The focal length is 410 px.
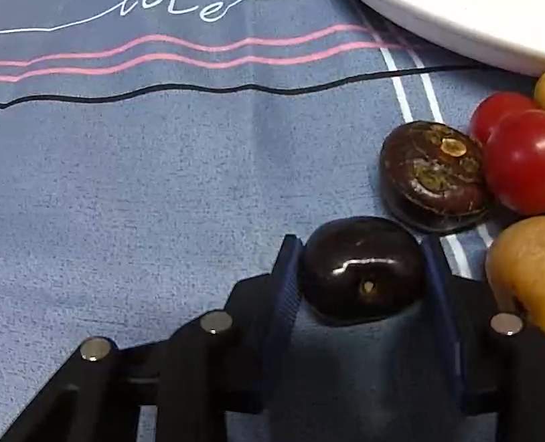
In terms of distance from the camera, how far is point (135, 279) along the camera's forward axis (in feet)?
0.432

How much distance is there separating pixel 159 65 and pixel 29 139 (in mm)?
72

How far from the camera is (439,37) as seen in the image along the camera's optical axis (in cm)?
14.8

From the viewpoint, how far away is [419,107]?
15.9cm

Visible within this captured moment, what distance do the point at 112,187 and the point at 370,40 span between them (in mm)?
134

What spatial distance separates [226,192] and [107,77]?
0.092 m

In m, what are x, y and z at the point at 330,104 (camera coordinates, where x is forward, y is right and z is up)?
(0.163, 0.023, 0.048)

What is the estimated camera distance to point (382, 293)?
0.106 m

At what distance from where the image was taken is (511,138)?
0.336 ft

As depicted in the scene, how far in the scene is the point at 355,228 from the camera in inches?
4.45

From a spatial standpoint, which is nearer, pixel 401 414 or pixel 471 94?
pixel 401 414

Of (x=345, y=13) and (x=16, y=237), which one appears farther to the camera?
(x=345, y=13)

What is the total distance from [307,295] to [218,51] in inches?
5.01

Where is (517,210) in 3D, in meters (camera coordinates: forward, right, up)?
(0.110, 0.074, 0.001)

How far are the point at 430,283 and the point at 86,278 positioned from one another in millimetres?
110

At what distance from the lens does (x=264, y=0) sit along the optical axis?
203 millimetres

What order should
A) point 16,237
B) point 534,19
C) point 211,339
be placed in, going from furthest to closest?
1. point 534,19
2. point 16,237
3. point 211,339

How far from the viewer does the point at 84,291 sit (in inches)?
5.13

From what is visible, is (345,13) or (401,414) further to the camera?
(345,13)

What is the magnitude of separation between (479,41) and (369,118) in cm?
5.5

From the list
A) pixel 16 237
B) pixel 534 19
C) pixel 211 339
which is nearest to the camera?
pixel 211 339

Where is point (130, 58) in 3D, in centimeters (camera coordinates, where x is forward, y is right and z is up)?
(18.4, -7.3, 7.5)

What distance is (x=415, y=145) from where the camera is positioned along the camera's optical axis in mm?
126
